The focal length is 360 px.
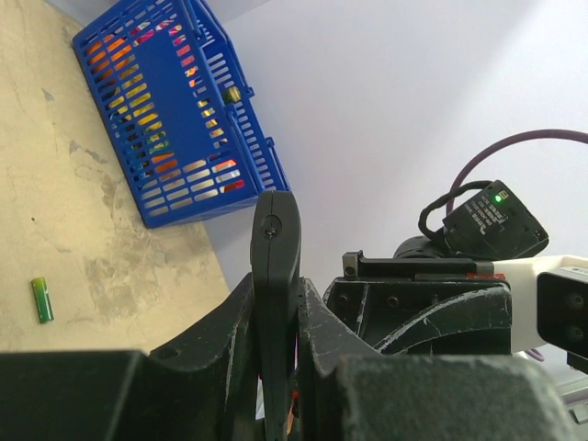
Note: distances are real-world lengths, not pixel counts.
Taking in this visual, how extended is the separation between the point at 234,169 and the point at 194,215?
0.100 metres

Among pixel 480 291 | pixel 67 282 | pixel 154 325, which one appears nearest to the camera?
pixel 480 291

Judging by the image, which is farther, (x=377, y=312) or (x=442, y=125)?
(x=442, y=125)

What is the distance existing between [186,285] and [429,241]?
17.89 inches

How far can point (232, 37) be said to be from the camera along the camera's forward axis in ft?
2.707

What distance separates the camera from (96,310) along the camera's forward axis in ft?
1.331

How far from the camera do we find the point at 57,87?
488mm

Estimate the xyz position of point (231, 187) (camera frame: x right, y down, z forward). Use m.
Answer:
(-0.103, -0.053, 0.539)

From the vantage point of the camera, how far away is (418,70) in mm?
756

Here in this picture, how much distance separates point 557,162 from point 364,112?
40.1 centimetres

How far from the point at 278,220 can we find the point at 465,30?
83.3 cm

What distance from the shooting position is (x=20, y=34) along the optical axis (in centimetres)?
46.0

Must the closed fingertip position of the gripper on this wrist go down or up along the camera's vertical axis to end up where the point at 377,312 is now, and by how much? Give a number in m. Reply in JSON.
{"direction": "down", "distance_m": 0.028}

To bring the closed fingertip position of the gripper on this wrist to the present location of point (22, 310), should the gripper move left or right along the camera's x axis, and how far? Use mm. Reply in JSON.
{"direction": "left", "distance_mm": 244}

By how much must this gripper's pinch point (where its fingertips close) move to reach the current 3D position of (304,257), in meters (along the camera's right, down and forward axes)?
(0.019, 0.052, 0.650)

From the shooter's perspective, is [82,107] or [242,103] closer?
[82,107]

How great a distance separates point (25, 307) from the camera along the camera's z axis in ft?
1.070

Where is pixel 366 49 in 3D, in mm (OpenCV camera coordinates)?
(144, -379, 774)

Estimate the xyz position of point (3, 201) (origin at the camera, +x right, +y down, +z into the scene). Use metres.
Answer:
(-0.289, -0.021, 0.345)

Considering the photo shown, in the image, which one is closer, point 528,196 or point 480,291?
point 480,291

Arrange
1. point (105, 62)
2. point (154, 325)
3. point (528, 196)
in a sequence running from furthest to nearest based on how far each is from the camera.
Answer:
1. point (528, 196)
2. point (105, 62)
3. point (154, 325)

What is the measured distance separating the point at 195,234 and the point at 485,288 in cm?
63.0

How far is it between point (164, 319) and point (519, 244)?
1.523 feet

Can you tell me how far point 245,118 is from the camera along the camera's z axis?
2.551ft

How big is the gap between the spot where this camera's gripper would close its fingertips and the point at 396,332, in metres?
0.071

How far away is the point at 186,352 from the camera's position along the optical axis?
0.234ft

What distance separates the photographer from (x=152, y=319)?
1.637 ft
